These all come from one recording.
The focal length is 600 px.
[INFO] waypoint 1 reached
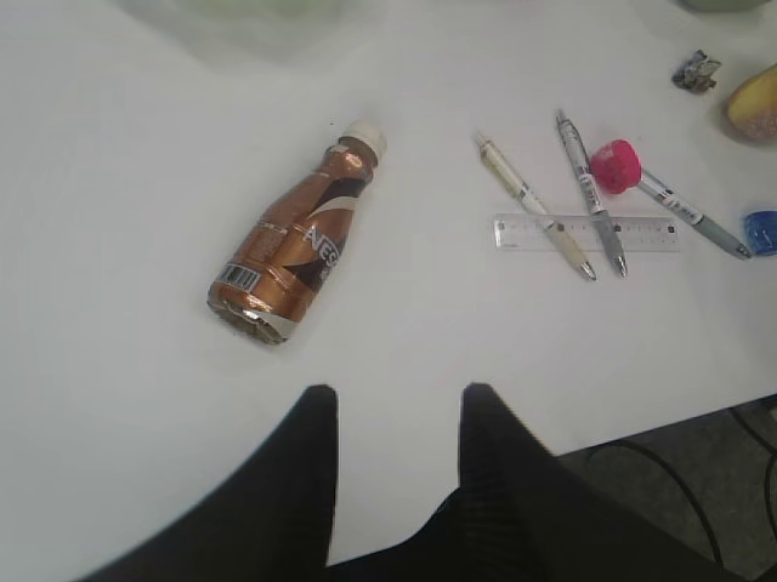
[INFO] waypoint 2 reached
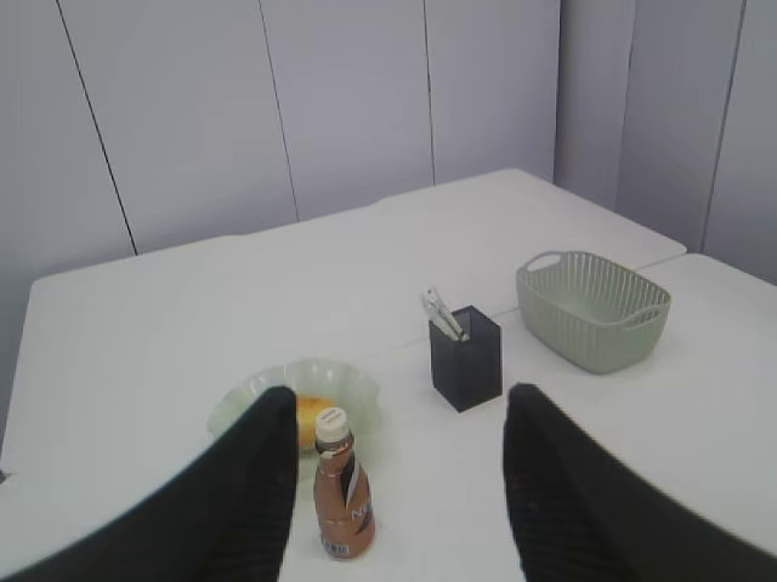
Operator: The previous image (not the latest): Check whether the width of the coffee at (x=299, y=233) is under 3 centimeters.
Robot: Nope
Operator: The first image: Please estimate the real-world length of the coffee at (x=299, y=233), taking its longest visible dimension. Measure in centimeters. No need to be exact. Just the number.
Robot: 17
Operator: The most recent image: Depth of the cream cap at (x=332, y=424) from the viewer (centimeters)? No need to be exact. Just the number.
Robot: 54
